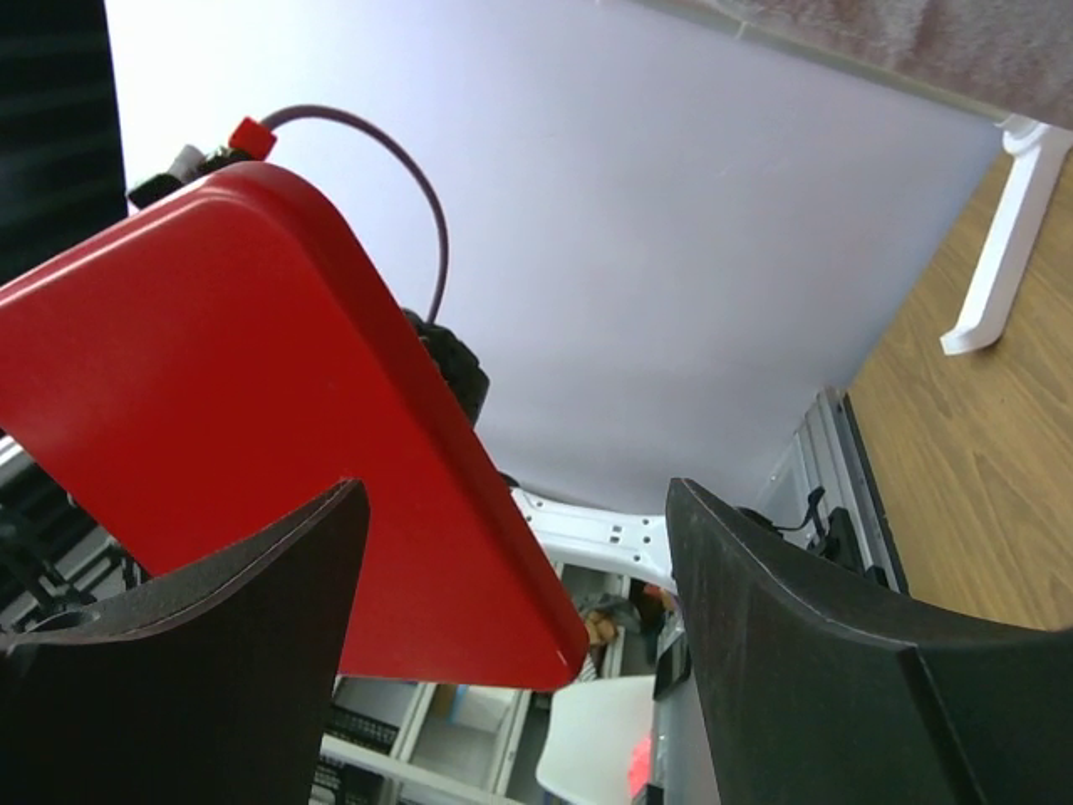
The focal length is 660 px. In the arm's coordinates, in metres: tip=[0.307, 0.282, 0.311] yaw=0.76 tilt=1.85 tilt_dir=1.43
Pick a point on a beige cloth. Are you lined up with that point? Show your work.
Beige cloth: pixel (1000, 54)
Where the gripper would land, going straight down: right of the image
Error right in the image ≈ 0.187 m, after correcting for the viewing angle (in raw pixels, the point is left of the landing spot)
Error up in the image ≈ 0.062 m
Image right, in the arm's axes = (cos(yaw), sin(yaw)) = (cos(0.76), sin(0.76)) = (0.725, 0.689)
Image up, in the arm's axes = (-sin(yaw), cos(yaw)) = (-0.689, 0.725)
Move = error right * image right + error up * image up = 0.187 * (0.725, 0.689) + 0.062 * (-0.689, 0.725) = (0.093, 0.174) m
Goal = tip + move = (0.307, 0.282) + (0.093, 0.174) = (0.400, 0.456) m
Length of the move = sqrt(0.093^2 + 0.174^2) = 0.197 m
Lined up (within 0.02 m)? 0.197 >= 0.02, so no
